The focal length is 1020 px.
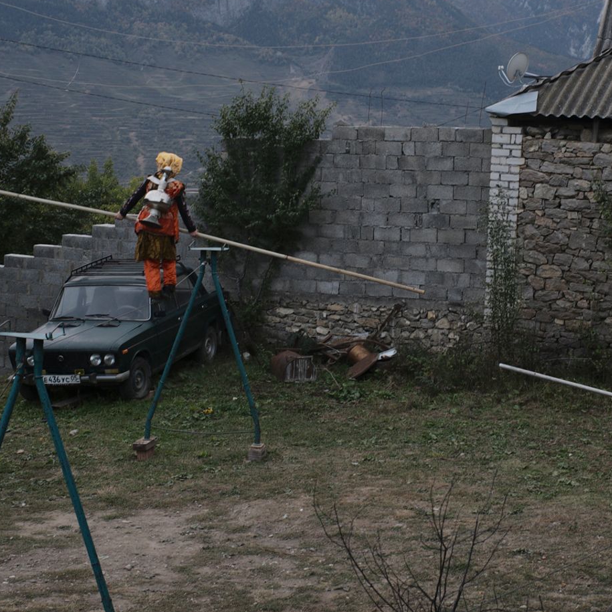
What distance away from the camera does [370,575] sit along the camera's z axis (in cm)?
751

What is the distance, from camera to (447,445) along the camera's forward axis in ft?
37.5

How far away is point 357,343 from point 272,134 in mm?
3326

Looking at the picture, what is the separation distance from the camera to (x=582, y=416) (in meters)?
12.4

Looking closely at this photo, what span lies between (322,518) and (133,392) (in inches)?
207

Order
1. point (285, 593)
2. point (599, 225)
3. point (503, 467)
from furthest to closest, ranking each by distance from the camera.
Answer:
point (599, 225) > point (503, 467) > point (285, 593)

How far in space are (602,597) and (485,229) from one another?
7420mm

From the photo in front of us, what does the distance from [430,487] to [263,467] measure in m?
2.10

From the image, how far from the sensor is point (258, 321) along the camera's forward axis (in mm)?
15269

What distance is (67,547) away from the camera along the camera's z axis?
29.5 ft

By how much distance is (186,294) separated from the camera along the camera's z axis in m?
15.0

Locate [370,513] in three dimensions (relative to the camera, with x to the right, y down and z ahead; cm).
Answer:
(58, 183, 922)

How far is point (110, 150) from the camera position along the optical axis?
3028 inches

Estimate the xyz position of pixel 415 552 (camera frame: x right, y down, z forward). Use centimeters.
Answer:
(85, 191, 810)

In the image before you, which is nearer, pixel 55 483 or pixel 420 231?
pixel 55 483

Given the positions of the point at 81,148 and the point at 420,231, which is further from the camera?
the point at 81,148

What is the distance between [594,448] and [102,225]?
26.3 ft

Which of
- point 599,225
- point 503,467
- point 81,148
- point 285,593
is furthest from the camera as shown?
point 81,148

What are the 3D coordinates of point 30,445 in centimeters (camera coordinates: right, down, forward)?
(-321, 162, 1231)

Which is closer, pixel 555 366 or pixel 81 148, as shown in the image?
pixel 555 366

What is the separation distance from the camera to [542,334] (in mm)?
13702

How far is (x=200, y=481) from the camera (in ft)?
34.8

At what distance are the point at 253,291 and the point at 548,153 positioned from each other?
4.88 meters
